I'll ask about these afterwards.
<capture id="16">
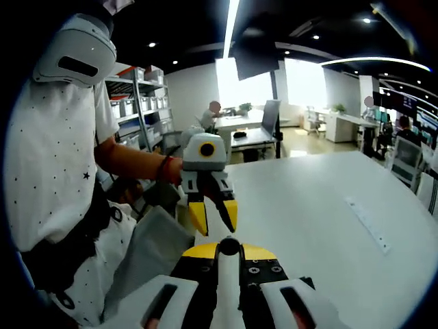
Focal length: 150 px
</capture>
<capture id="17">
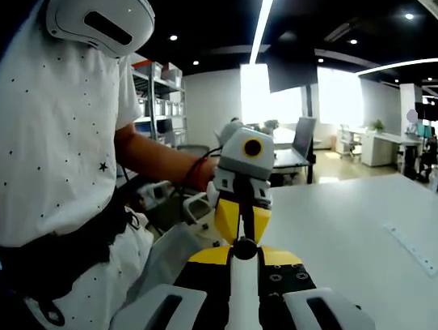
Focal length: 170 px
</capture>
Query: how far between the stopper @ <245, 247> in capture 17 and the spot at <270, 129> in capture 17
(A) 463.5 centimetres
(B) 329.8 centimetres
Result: B
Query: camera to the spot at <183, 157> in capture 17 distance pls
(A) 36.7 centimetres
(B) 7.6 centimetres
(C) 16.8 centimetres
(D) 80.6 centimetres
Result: A
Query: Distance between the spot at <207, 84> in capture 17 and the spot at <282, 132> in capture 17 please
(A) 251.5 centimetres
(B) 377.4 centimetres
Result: A
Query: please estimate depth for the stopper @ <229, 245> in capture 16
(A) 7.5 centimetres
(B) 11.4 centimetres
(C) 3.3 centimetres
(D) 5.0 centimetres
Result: B
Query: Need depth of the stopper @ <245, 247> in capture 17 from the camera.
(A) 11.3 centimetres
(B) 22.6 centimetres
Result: A
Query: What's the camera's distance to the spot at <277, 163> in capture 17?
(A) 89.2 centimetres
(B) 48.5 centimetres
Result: A
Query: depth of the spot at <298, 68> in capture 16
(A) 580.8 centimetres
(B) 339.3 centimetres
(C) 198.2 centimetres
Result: B
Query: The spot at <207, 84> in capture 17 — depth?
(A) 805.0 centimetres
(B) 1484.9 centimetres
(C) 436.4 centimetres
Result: C
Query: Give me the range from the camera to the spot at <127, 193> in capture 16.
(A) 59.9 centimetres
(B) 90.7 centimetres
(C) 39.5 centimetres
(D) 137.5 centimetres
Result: D
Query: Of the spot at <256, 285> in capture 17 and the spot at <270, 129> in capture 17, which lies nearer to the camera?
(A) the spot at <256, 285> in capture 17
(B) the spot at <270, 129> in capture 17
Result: A
